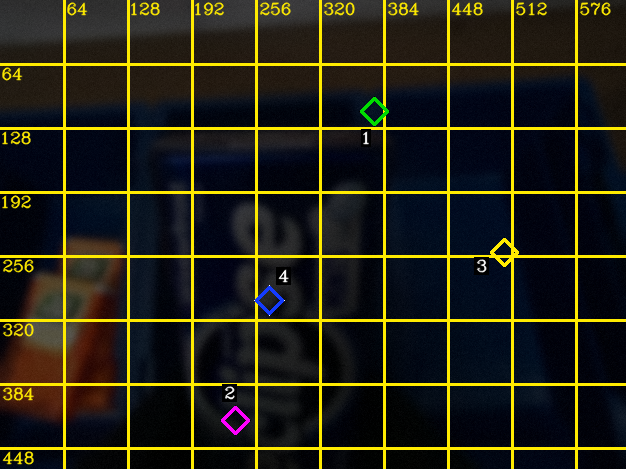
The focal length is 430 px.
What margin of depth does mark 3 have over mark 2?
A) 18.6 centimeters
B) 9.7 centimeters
A) 18.6 centimeters
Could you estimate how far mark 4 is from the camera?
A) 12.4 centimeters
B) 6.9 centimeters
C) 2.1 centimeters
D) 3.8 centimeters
B) 6.9 centimeters
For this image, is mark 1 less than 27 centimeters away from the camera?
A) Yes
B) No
A) Yes
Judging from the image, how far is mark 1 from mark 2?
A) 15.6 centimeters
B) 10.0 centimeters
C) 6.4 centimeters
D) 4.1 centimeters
A) 15.6 centimeters
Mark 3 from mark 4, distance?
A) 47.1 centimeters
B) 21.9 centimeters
B) 21.9 centimeters
